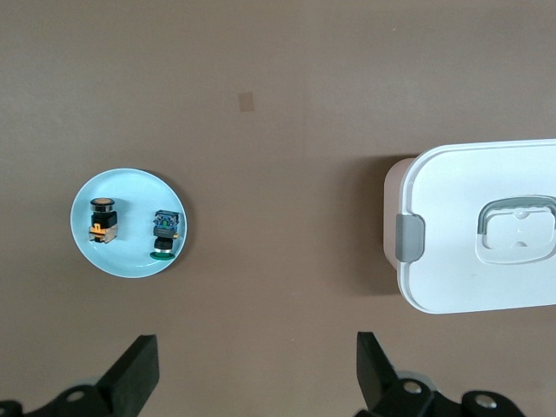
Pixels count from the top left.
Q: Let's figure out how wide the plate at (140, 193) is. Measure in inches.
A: About 7.3 in, judging by the image.
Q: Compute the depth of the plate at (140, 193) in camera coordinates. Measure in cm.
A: Estimated at 55.6 cm.
